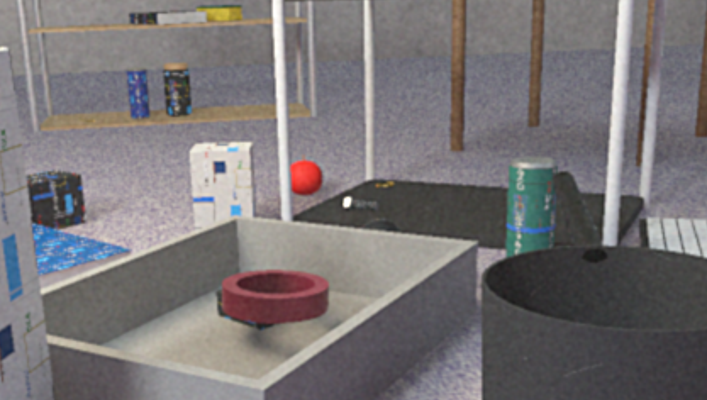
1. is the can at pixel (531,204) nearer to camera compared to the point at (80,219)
Yes.
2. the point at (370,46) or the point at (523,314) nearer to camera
The point at (523,314) is closer.
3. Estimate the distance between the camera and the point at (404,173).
Depth: 167.8 cm.
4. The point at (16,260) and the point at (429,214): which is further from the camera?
The point at (429,214) is farther.
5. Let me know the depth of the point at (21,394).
Close to 62.1 cm.
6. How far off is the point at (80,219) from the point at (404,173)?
It's about 60.5 cm.
